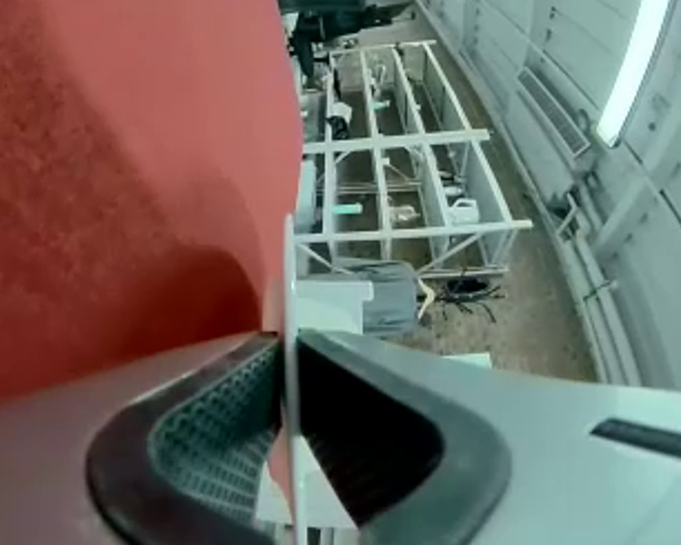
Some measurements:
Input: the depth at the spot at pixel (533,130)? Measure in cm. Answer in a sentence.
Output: From where the picture was taken, the spot at pixel (533,130) is about 286.0 cm away.
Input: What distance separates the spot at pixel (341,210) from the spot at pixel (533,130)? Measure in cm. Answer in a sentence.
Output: Between the spot at pixel (341,210) and the spot at pixel (533,130), the distance is 207.2 cm.
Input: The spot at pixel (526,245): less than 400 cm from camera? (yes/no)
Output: Yes.
